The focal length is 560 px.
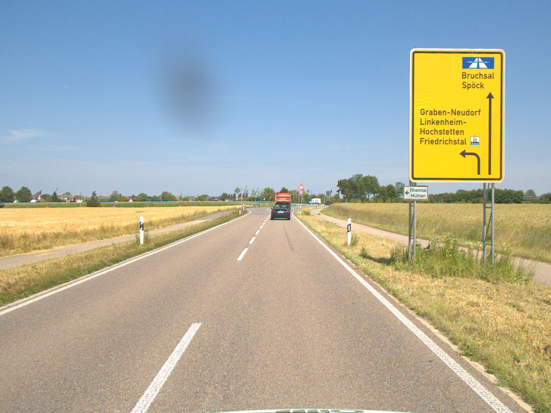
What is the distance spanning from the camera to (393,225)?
43222mm

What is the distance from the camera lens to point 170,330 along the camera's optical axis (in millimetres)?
6860

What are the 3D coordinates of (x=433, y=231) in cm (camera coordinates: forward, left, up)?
(3392, -970, -147)

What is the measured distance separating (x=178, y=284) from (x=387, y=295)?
398cm

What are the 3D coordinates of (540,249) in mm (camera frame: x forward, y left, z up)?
(19924, -9593, -1500)

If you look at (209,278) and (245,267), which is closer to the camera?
(209,278)

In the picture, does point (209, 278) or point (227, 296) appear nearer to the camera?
point (227, 296)

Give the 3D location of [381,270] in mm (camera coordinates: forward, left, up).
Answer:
(12531, -2390, -1374)

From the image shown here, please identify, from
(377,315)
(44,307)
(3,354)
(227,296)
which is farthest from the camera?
(227,296)

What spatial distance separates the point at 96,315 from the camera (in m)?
7.81

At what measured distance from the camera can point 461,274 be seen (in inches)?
437

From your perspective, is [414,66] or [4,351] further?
[414,66]

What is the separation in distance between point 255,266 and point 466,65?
6870 millimetres

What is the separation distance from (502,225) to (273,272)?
1711 centimetres

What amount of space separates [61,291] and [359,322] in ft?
18.5

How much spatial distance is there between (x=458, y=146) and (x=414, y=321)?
6.85 meters

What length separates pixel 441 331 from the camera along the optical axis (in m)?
6.86

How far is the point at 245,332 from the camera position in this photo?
6653mm

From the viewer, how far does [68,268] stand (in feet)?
41.1

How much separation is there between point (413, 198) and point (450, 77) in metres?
2.87

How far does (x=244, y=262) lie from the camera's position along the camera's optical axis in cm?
1462

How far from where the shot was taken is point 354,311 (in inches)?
316

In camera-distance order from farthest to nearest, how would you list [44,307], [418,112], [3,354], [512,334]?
[418,112]
[44,307]
[512,334]
[3,354]
